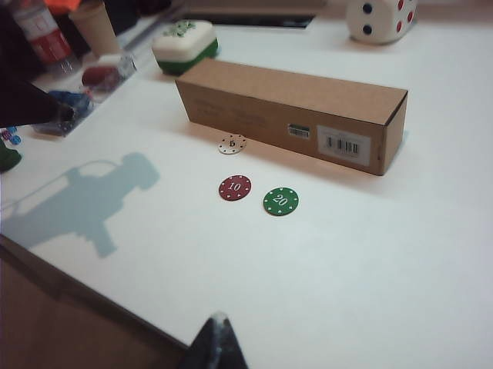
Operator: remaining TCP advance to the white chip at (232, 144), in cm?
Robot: 36.1 centimeters.
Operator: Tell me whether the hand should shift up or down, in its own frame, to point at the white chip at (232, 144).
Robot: Down.
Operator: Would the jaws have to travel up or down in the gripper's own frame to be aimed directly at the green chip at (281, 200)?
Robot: Down.
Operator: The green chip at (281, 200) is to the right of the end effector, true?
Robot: Yes.
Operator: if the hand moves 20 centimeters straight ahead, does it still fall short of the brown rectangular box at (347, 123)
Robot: Yes.
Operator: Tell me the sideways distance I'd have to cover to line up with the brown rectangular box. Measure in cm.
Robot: Right 10.0 centimeters.
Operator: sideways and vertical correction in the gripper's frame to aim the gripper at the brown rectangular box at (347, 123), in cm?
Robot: Right 10.0 centimeters / down 5.2 centimeters.
